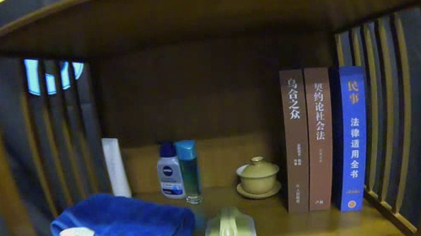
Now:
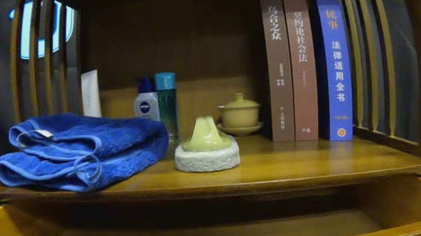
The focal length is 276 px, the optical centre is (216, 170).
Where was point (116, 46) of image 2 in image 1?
[132, 101]
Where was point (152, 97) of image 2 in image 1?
[174, 162]
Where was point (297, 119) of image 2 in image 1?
[311, 193]
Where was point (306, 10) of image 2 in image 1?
[327, 81]
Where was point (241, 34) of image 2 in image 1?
[258, 88]
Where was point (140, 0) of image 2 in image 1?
[151, 50]
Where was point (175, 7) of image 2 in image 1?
[189, 58]
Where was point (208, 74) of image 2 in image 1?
[227, 131]
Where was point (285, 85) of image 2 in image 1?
[302, 164]
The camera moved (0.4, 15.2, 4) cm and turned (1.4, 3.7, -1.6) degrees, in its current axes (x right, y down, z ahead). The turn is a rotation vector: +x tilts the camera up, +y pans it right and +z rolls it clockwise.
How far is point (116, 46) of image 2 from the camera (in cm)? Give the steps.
In image 1: (132, 101)
Lens distortion: too large to triangulate
Estimated depth ≈ 52.8 cm
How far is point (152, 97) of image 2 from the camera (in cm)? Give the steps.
In image 1: (174, 162)
Lens distortion: too large to triangulate
Estimated depth ≈ 50.7 cm
